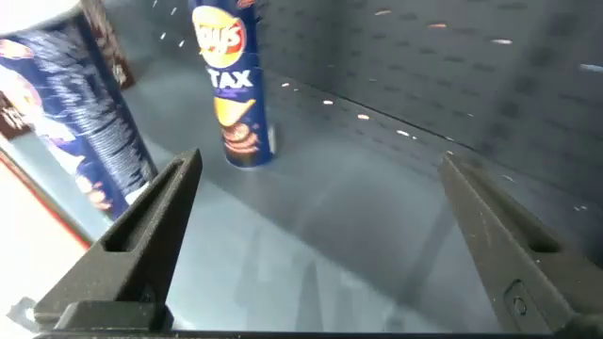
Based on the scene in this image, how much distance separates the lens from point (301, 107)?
0.446 m

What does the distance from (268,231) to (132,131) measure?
17.6cm

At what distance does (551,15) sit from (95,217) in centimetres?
45.2

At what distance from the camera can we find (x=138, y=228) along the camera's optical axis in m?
0.084

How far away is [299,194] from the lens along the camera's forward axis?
350 mm

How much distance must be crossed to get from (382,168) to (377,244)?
0.352 ft

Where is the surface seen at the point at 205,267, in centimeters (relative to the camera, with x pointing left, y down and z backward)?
(9.0, 9.3, -29.1)

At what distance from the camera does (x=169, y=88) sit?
0.508 m

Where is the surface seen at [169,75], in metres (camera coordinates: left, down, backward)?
(0.231, -0.163, -0.535)

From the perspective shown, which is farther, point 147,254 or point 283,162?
point 283,162

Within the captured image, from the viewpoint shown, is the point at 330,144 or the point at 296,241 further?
the point at 330,144

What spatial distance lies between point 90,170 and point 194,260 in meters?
0.138

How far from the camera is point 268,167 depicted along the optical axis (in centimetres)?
37.7

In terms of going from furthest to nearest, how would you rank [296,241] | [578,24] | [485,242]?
[296,241] → [578,24] → [485,242]

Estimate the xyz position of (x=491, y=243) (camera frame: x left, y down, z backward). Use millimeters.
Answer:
(-54, 21, -88)

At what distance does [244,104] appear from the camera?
0.326 m

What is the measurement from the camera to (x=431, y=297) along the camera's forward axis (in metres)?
0.274

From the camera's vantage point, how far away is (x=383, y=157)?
392mm

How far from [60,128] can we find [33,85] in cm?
4.3

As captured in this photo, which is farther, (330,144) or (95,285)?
(330,144)

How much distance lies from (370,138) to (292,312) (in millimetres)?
237

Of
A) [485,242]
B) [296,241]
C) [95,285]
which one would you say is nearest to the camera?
[95,285]

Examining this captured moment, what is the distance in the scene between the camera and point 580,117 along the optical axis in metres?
0.262
